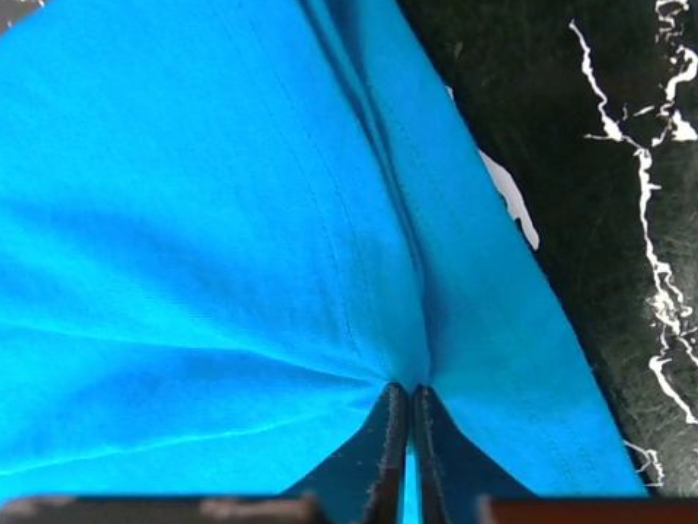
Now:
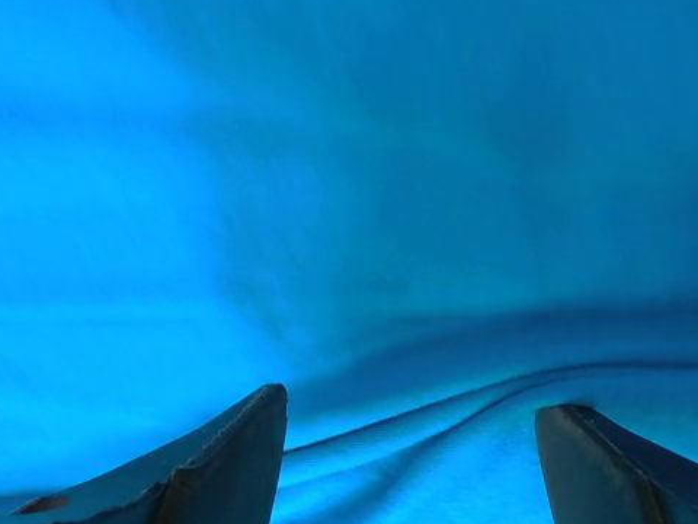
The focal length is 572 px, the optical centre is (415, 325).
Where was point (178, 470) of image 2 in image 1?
on the gripper
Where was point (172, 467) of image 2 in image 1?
on the gripper
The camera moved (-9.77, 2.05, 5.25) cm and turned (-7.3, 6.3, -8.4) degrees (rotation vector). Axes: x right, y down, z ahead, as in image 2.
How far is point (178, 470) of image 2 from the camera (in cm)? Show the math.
Match in image 1: it moves with the camera, so can't triangulate
Depth by eye ≈ 9.0 cm
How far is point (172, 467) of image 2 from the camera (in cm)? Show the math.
Match in image 1: it moves with the camera, so can't triangulate
Depth by eye ≈ 9.2 cm
